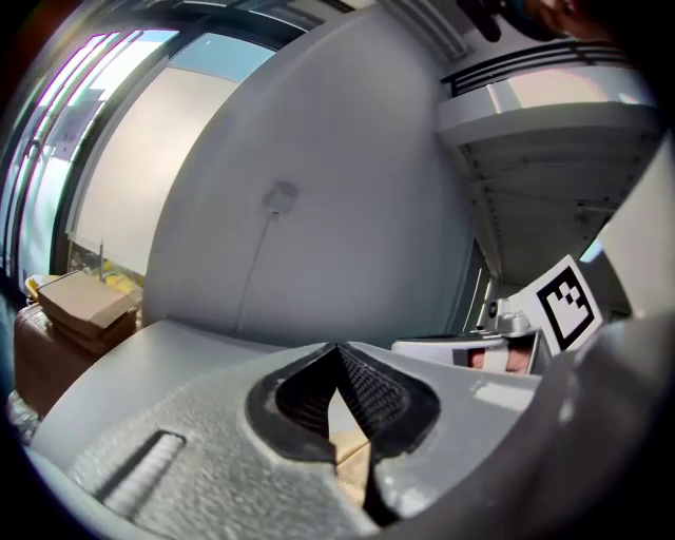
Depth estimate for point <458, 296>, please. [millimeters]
From the viewpoint of this photo, point <458, 296> is 1562 millimeters away.
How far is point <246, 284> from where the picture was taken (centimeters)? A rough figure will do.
The camera is separated from point <246, 284> by 51 centimeters.
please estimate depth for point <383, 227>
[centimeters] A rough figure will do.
Looking through the camera, point <383, 227> is about 80 centimeters away.
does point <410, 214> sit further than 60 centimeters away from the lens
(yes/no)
yes
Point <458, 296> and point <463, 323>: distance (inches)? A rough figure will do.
Taking depth into account, point <458, 296> and point <463, 323> are 69 inches apart.
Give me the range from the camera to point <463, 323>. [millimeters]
Point <463, 323> has a depth from the camera of 2616 millimeters.
